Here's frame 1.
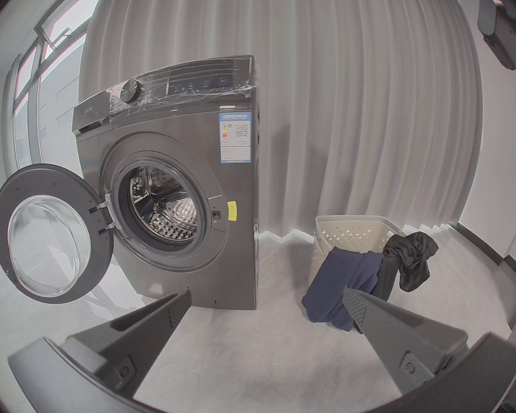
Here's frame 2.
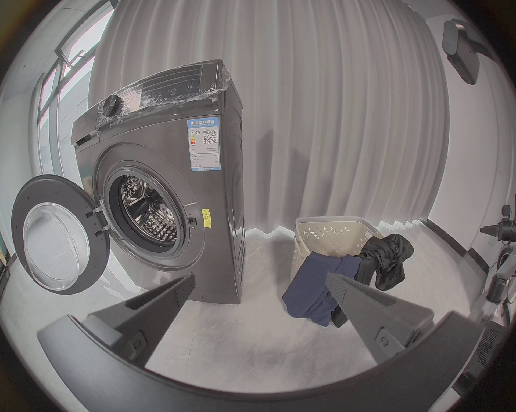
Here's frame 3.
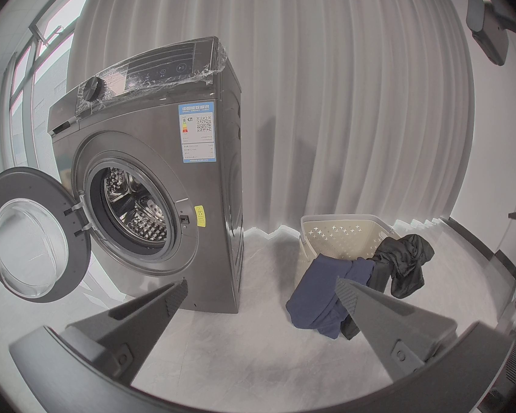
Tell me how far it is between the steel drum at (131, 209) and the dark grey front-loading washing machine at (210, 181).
58.4 cm
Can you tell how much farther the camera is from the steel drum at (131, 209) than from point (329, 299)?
22.0 cm
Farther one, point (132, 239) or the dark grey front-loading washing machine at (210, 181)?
Point (132, 239)
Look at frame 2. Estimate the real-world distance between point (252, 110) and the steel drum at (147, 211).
81.8 cm
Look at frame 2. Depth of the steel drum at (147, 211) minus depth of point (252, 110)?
-10.2 cm
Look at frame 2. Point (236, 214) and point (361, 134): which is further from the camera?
Point (361, 134)
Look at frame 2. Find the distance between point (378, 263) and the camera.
37.0 cm
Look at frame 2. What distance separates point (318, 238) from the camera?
65.0 cm
